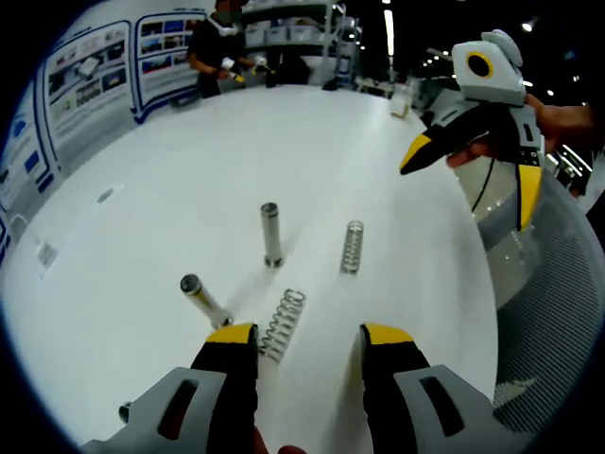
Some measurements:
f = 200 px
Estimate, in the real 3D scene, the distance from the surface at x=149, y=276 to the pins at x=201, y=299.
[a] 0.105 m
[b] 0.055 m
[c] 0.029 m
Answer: [a]
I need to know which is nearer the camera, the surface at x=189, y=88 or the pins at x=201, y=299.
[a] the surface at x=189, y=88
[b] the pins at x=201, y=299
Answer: [b]
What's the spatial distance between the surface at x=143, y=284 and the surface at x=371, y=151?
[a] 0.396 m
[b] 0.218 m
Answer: [a]
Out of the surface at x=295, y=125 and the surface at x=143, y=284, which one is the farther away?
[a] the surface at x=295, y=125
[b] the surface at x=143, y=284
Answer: [a]
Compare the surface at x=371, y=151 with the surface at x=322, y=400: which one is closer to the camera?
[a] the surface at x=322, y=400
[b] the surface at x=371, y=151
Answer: [a]
